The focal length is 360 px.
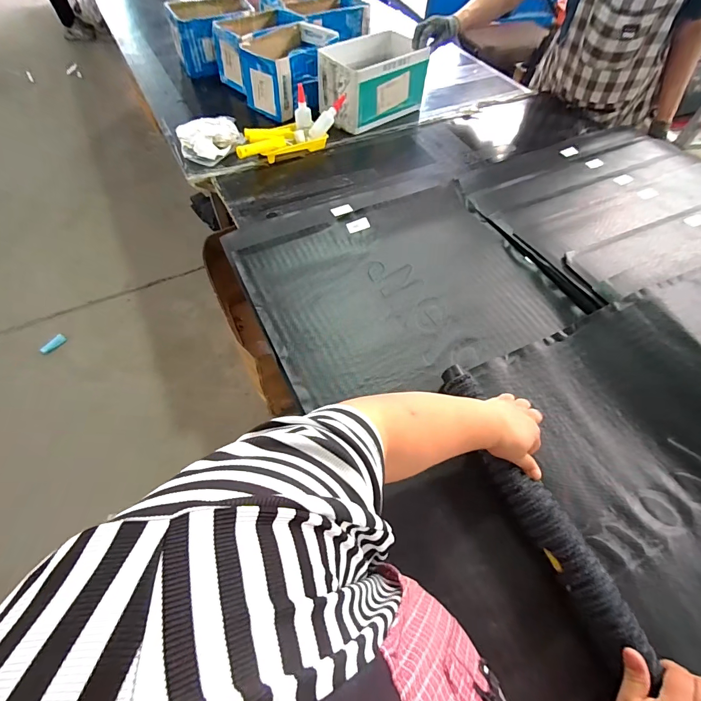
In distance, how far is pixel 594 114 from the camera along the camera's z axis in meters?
1.25

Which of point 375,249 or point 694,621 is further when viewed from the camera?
point 375,249

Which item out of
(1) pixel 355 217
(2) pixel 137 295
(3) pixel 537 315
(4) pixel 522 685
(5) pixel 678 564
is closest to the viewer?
(4) pixel 522 685

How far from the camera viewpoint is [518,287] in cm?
77.6

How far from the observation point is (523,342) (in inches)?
26.95

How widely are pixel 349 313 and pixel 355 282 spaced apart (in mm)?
86

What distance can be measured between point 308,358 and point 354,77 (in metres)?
0.82

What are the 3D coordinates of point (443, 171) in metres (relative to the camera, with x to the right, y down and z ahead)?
(0.267, -0.514, 1.042)

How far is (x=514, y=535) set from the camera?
1.659ft

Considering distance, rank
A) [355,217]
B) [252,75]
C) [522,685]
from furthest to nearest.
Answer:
1. [252,75]
2. [355,217]
3. [522,685]

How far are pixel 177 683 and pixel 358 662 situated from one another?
84mm

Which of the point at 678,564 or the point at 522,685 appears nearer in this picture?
the point at 522,685

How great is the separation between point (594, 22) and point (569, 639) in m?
1.55

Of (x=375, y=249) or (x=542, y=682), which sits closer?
(x=542, y=682)

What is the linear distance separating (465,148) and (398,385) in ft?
2.85

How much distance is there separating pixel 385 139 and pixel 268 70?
370mm

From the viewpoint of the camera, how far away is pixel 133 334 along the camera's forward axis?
1.73 meters

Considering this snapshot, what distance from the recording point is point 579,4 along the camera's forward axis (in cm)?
110.7

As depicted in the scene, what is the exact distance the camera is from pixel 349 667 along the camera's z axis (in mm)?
158

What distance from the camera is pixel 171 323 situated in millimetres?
1761

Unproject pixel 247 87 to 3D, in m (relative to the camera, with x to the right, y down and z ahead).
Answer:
(-0.316, -0.807, 1.113)

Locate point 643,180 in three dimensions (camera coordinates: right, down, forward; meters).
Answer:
(0.777, -0.451, 0.965)

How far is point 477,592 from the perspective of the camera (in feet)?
1.57
